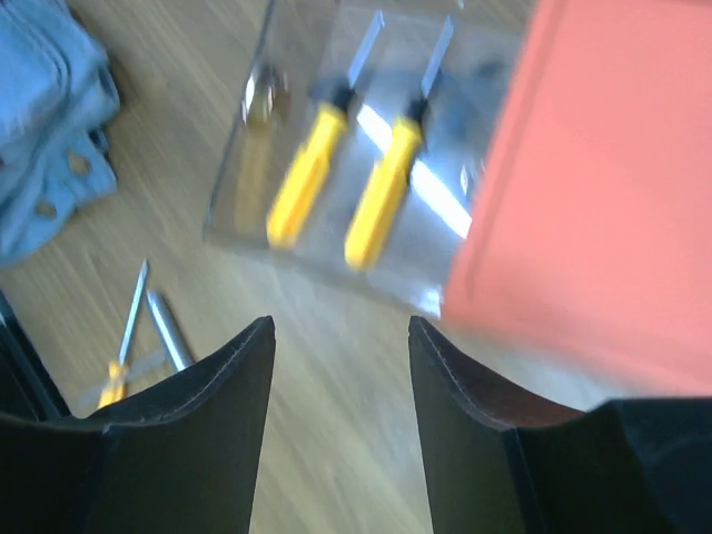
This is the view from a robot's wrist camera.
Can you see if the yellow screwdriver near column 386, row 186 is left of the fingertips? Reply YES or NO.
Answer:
NO
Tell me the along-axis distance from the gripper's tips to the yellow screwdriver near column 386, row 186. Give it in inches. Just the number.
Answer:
6.6
